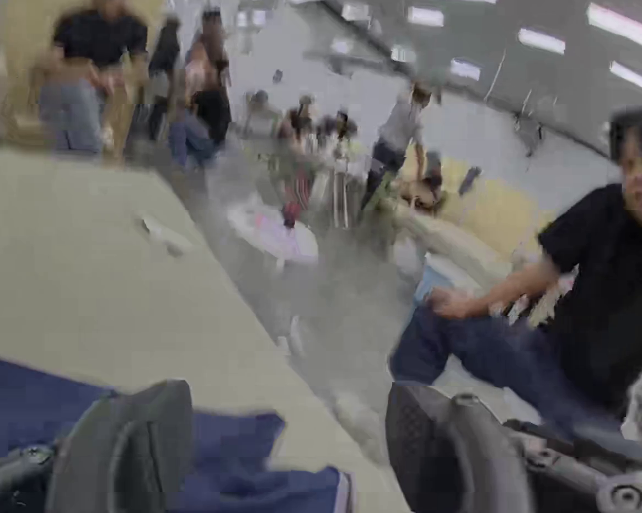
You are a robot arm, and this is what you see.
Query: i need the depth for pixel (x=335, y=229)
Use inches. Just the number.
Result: 124
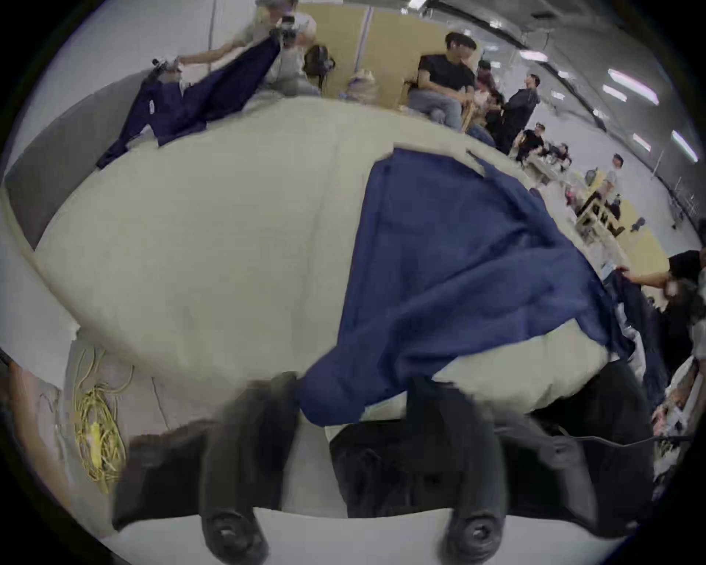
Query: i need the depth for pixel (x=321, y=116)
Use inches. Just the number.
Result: 17
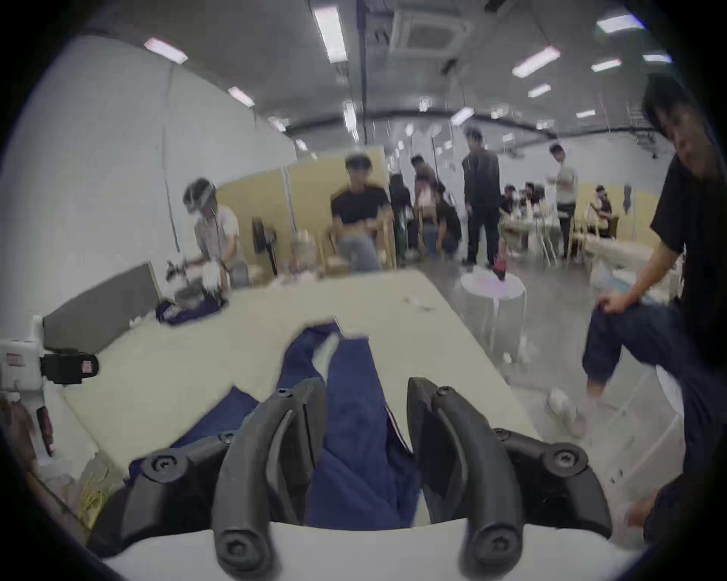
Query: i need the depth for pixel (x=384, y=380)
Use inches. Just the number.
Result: 18
